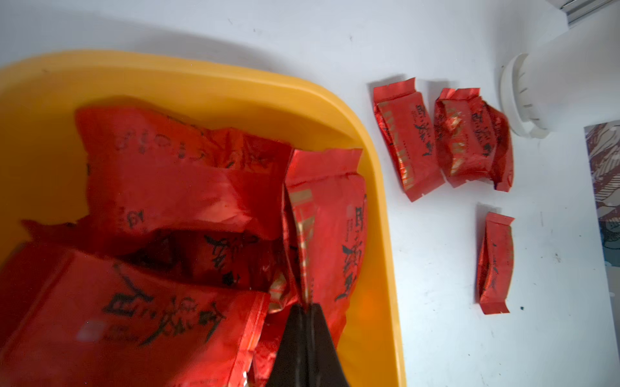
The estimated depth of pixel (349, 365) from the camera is 14.2 centimeters.
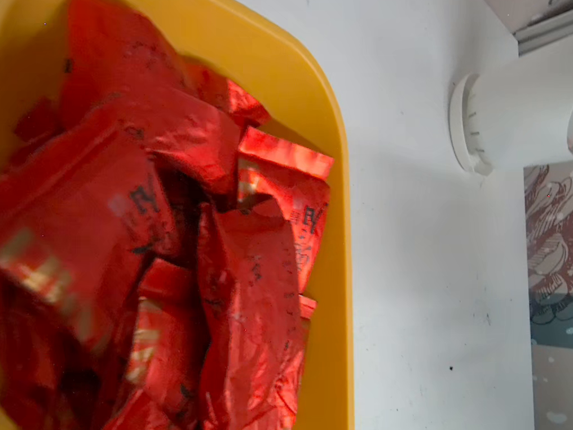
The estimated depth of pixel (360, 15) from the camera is 35.8 centimeters.
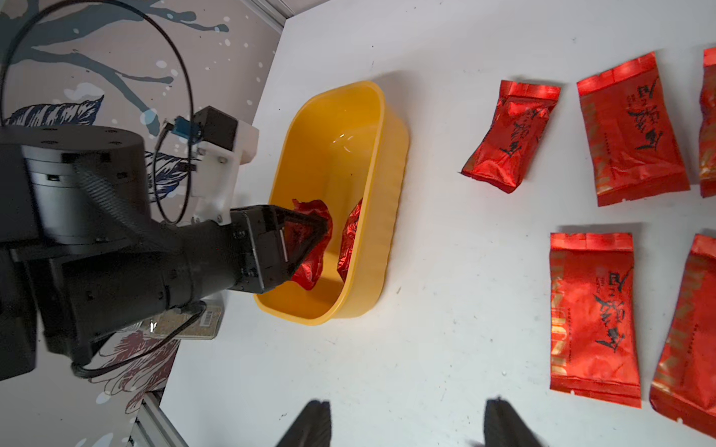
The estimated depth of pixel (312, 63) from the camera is 58.3 centimeters.
